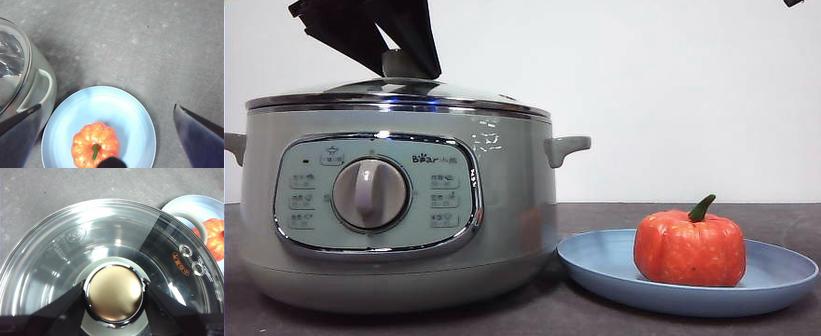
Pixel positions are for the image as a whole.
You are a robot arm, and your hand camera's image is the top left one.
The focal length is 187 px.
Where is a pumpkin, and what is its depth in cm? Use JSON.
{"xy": [95, 145], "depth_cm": 28.7}
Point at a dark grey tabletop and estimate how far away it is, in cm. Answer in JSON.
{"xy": [138, 23], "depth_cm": 48.1}
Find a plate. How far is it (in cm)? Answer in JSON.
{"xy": [126, 110], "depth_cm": 36.5}
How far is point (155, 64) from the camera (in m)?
0.417
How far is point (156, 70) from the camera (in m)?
0.409
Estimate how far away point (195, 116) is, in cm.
11.0
